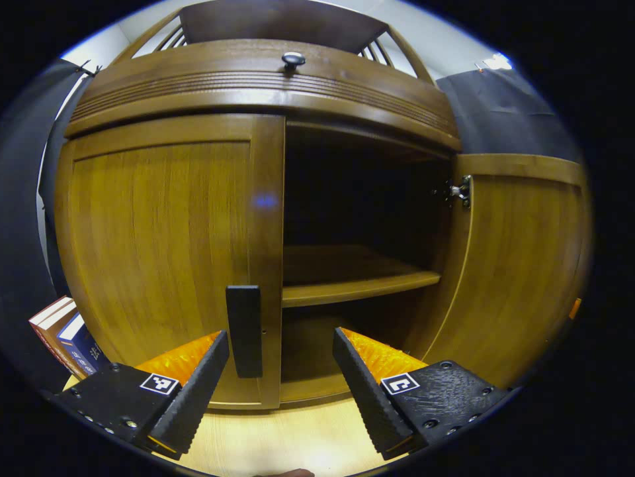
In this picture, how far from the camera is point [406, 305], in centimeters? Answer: ~38.0 cm
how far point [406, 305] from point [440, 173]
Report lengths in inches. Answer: ~11.0 in
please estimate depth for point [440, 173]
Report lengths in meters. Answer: ~0.279 m
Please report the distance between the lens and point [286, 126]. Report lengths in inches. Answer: ~6.6 in
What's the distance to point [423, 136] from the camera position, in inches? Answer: ~8.2 in
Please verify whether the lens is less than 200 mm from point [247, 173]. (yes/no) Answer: Yes
